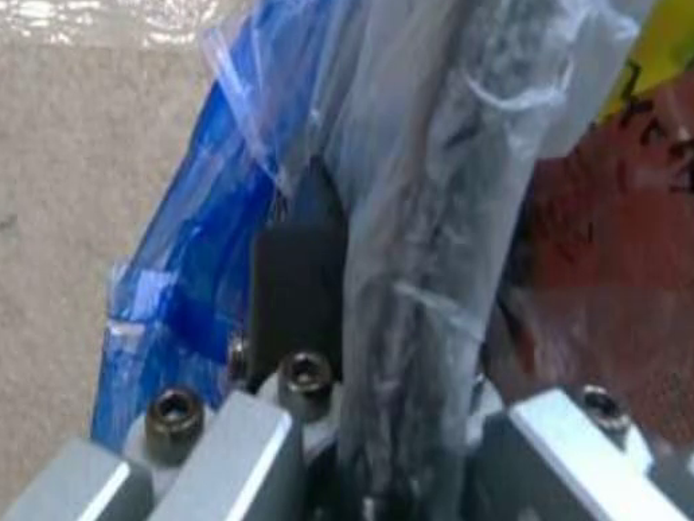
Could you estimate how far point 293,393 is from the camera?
0.327 feet

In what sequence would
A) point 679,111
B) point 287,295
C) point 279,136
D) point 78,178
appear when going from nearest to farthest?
1. point 287,295
2. point 279,136
3. point 679,111
4. point 78,178

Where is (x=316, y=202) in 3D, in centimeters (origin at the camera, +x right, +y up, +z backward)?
(-0.6, 0.9, -12.9)

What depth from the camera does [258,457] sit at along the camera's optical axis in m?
0.08

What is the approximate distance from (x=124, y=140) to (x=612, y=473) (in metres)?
0.46

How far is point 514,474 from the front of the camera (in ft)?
0.29

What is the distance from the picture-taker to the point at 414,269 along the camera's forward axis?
0.09m

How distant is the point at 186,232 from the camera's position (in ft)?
0.47

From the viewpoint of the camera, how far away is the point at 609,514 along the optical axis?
73 mm

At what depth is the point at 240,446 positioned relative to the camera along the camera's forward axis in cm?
8.2

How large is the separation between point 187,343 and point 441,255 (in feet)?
0.26

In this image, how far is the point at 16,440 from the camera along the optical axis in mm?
397

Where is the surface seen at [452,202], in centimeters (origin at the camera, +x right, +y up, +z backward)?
(1.3, 0.6, -8.6)

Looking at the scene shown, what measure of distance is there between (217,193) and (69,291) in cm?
33.8

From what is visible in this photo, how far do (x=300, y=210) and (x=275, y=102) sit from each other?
1.9 cm

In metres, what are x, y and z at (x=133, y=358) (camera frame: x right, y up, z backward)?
(-0.049, -0.017, -0.146)

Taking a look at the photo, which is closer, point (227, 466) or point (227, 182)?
point (227, 466)

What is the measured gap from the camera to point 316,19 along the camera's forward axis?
0.444ft

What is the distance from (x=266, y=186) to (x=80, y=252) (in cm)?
35.0

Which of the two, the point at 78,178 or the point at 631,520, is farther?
the point at 78,178

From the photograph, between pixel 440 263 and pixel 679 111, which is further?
pixel 679 111

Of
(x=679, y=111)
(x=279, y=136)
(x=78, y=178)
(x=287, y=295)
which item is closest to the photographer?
(x=287, y=295)
